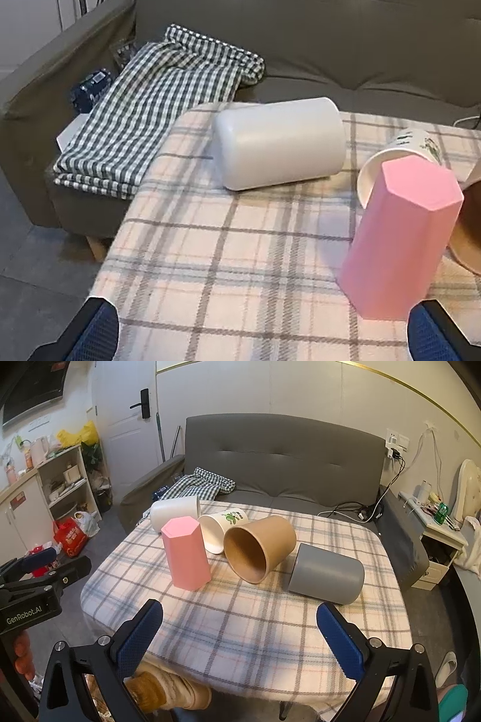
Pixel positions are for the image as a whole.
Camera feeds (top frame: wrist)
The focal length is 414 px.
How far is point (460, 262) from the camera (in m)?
0.292
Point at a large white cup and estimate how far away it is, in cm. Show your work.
Position in the image: (281, 142)
Edge pixels: (272, 103), (284, 184)
Span in the image = √((284 − 272)² + (184 − 103)²) = 82 px
Actual span ≈ 6.8 cm
Depth = focal length × actual span ÷ span in the image = 414 × 6.8 ÷ 82 = 34.3 cm
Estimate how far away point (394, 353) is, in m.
0.236
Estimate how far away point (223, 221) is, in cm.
32.3
